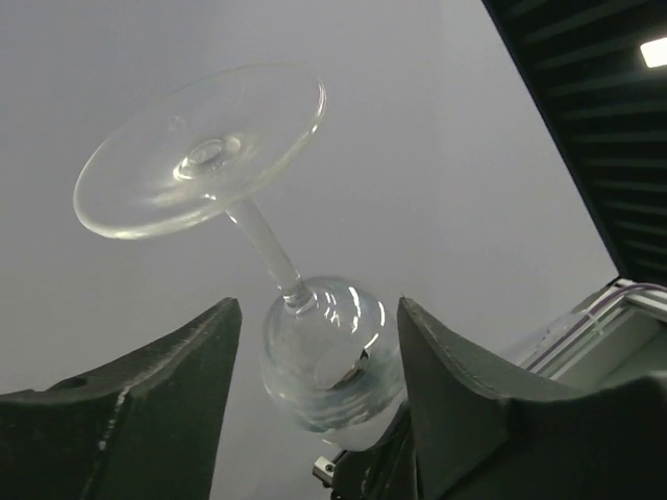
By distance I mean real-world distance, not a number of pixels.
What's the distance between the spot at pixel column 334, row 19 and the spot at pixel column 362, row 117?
approximately 0.122 meters

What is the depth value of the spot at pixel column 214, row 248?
approximately 0.542 meters

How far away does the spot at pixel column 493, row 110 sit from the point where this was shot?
approximately 0.580 meters

